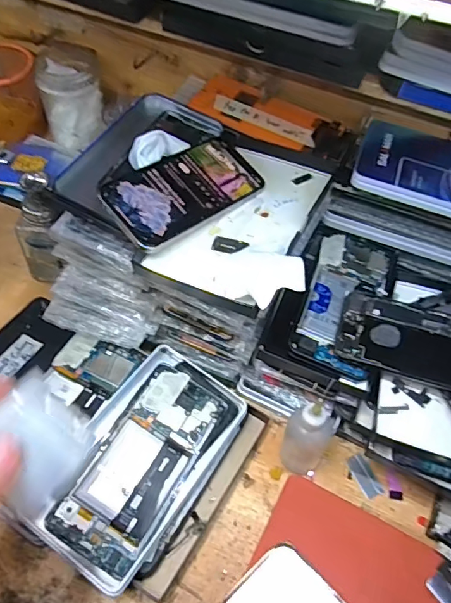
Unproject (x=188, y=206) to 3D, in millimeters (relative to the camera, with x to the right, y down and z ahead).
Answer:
(-32, -80, 413)

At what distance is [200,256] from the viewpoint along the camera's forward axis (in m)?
0.41

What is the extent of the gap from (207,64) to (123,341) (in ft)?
1.05

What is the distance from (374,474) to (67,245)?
1.119 ft

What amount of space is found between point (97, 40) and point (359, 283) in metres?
0.42

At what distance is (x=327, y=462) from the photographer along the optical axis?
1.446 feet

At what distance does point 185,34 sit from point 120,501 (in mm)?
409

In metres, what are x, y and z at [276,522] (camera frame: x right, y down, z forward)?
(0.042, 0.183, 0.406)

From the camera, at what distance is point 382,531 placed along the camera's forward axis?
407 mm

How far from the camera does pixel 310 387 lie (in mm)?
434

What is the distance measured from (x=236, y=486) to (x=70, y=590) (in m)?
0.15

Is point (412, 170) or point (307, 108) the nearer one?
point (412, 170)

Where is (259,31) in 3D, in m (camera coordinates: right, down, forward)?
(0.030, -0.236, 0.427)

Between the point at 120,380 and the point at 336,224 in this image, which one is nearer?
the point at 120,380

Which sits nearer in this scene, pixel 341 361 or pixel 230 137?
pixel 341 361

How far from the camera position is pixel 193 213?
1.353 feet

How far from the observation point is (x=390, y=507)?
0.42 m

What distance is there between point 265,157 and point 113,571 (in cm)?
37.9

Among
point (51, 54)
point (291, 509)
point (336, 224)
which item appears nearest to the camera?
point (291, 509)

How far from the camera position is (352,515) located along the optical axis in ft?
1.36

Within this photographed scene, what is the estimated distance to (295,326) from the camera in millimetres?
441

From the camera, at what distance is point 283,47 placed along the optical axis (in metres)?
0.43

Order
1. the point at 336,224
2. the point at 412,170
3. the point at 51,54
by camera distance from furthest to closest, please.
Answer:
the point at 51,54
the point at 336,224
the point at 412,170
